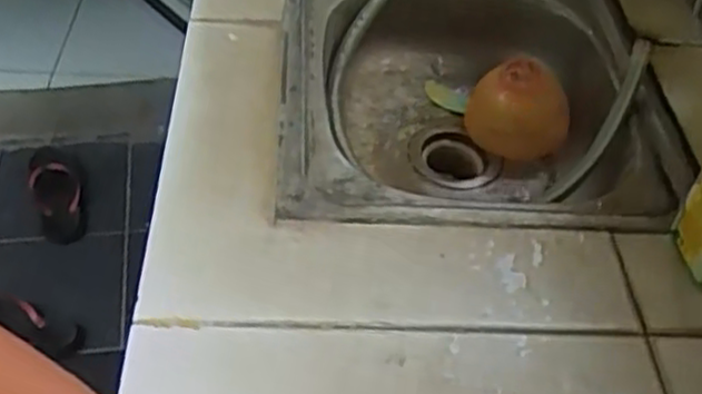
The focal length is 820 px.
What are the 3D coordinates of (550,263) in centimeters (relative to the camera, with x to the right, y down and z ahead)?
(16.9, 5.6, 70.0)

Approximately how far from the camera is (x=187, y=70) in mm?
831

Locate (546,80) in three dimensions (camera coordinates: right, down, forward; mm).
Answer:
(213, -127, 892)

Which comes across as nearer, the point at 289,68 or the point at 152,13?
the point at 289,68

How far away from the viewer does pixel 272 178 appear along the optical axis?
72.3 centimetres

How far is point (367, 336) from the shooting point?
0.619 meters

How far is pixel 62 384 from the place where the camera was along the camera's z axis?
1.175ft

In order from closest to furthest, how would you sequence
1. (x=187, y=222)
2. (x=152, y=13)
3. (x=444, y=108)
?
(x=187, y=222), (x=444, y=108), (x=152, y=13)

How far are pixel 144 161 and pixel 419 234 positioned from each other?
1283 millimetres

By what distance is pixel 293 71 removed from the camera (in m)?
0.848

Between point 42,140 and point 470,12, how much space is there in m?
1.274

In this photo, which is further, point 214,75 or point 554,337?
point 214,75

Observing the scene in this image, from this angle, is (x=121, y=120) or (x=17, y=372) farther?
(x=121, y=120)

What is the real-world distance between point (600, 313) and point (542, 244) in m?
0.082

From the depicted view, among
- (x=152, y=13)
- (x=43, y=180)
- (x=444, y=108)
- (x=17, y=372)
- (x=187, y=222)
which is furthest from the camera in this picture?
(x=152, y=13)

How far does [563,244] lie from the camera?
0.718 meters

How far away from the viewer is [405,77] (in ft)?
3.319

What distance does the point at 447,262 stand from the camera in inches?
26.91

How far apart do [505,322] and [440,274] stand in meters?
0.067

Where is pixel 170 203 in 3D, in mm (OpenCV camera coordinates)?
(-157, 5, 715)

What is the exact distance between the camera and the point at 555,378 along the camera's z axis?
61.0 cm

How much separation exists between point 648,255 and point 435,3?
17.22 inches

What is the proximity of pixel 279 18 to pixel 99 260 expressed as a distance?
103.1 cm
